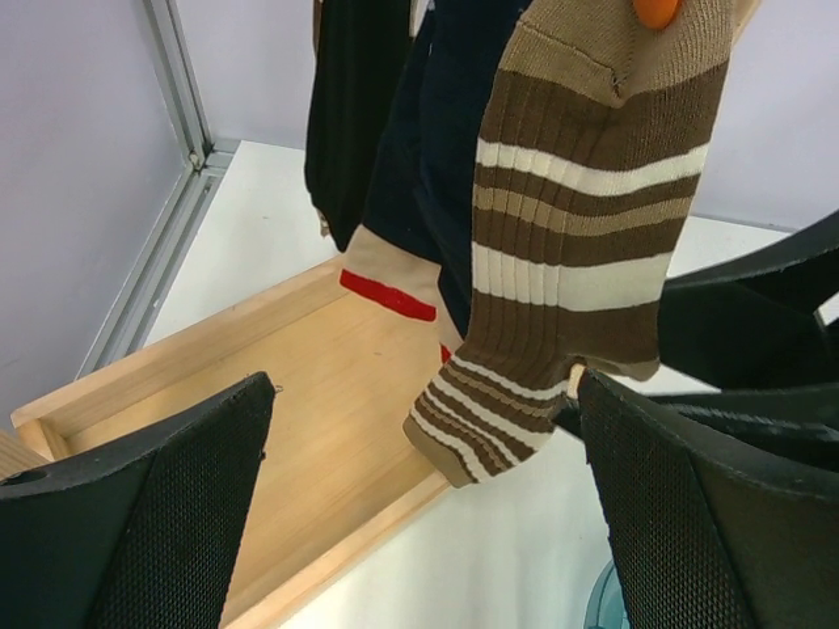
> If the camera pans steadily, which direction, right or left, makes the orange clip at <660, 20> drop out of view soonest?
left
> If the gripper slid straight sideways into the orange clip at <660, 20>, which side of the orange clip at <660, 20>, as the camera sees it, would not take the hit, right or left?
right
> If someone blew on the brown-tan-white striped sock at <601, 114> from the side facing the middle of the photo, which way would it drift in the image, left or right?
right
